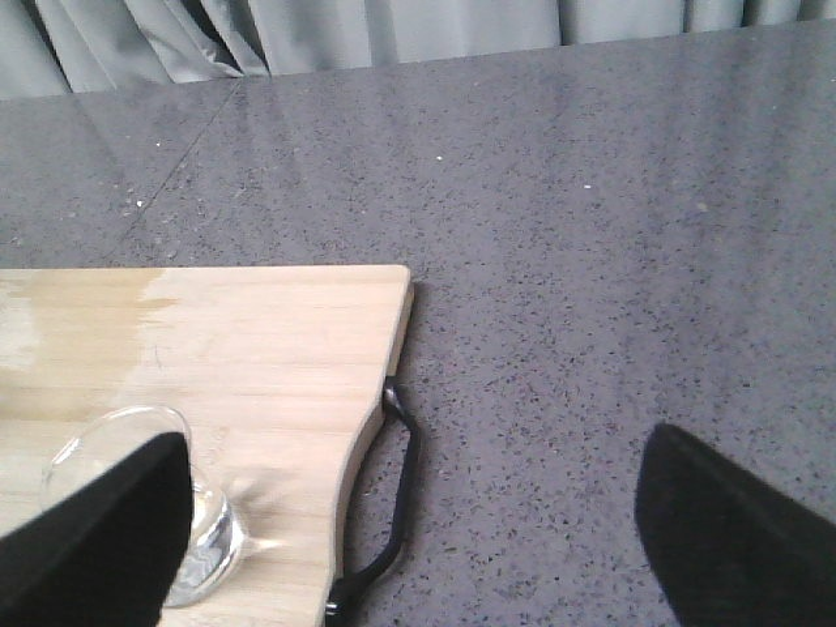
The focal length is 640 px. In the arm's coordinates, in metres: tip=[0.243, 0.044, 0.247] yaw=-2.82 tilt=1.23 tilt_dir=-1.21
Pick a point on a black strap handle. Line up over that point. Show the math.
Black strap handle: pixel (349, 588)
Spot straight below the gripper: below the picture
Error right in the picture: about -0.042 m
Error up in the picture: about 0.041 m
Picture right, in the arm's axes = (cos(yaw), sin(yaw)) = (cos(-2.82), sin(-2.82)) = (-0.949, -0.316)
Picture up, in the arm's axes = (-sin(yaw), cos(yaw)) = (0.316, -0.949)
Move = error right * picture right + error up * picture up = -0.042 * (-0.949, -0.316) + 0.041 * (0.316, -0.949) = (0.053, -0.026) m
New position = tip + move = (0.243, 0.044) + (0.053, -0.026) = (0.296, 0.018) m
Length of the move = sqrt(0.053^2 + (-0.026)^2) = 0.059 m
Lined up to begin with (within 0.02 m)? 0.059 >= 0.02, so no
